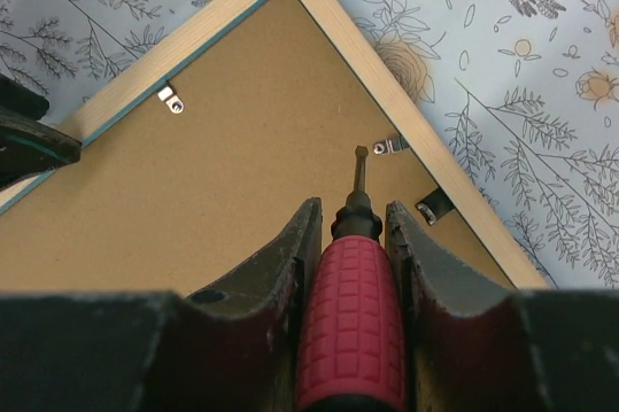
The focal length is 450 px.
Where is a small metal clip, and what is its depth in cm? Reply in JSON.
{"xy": [167, 93], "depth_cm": 24.4}
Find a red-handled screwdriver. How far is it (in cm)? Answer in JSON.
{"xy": [350, 380], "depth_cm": 7.9}
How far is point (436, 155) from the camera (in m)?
0.24
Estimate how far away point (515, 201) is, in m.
0.26
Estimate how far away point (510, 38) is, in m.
0.25
